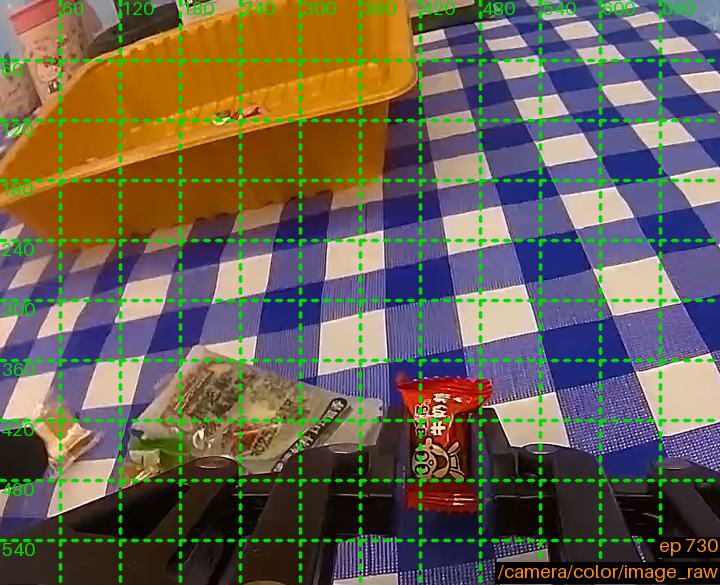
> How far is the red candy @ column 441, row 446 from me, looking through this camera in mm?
Approx. 131 millimetres.
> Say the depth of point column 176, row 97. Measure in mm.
Approx. 452 millimetres.
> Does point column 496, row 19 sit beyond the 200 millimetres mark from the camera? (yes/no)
Yes.
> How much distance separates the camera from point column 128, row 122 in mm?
Approx. 460 millimetres.
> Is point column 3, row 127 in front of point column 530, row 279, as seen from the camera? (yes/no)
No.
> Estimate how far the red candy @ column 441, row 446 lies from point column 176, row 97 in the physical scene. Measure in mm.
Approx. 408 millimetres.
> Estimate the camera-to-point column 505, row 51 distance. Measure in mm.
Approx. 404 millimetres.
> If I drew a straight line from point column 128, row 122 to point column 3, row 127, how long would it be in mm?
Approx. 357 millimetres.
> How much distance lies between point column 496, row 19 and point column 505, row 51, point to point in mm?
Approx. 84 millimetres.
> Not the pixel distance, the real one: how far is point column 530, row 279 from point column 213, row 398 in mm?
Approx. 128 millimetres.
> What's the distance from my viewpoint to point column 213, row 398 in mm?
Approx. 201 millimetres.
